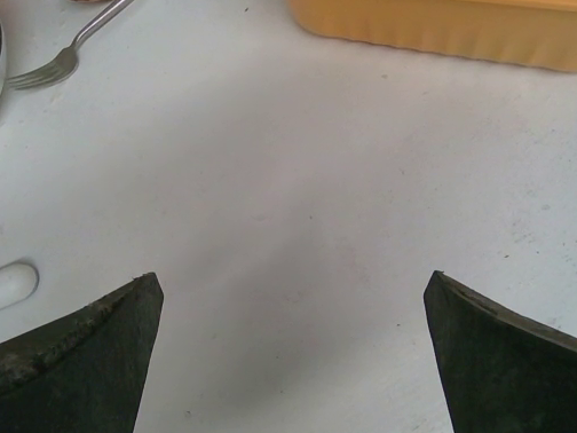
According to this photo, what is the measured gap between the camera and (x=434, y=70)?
0.953 feet

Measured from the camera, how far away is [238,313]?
262 millimetres

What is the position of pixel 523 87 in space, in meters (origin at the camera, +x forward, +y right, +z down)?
(0.274, 0.139, -0.076)

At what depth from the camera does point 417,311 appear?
242 mm

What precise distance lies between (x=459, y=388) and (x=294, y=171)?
0.19m

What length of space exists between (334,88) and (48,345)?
10.12 inches

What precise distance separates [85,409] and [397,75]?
0.883 feet

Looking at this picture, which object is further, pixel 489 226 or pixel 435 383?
pixel 489 226

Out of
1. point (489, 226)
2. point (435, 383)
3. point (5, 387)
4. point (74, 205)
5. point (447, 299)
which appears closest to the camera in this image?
point (5, 387)

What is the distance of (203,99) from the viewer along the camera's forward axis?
1.052 feet

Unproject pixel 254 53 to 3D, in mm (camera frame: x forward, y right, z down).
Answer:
(325, -25, -117)

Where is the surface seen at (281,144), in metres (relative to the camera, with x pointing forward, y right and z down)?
(0.295, -0.005, -0.047)

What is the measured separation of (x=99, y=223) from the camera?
303mm

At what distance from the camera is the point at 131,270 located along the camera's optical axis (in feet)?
0.94

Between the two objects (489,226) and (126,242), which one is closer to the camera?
(489,226)

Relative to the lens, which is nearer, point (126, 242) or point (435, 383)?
point (435, 383)

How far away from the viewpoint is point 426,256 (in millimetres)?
252

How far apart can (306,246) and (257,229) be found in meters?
0.03

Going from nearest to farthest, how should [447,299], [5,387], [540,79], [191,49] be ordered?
[5,387]
[447,299]
[540,79]
[191,49]

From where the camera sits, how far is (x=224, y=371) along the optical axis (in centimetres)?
25.1

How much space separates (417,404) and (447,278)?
122mm

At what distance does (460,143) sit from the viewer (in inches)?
10.66

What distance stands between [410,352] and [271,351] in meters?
0.07
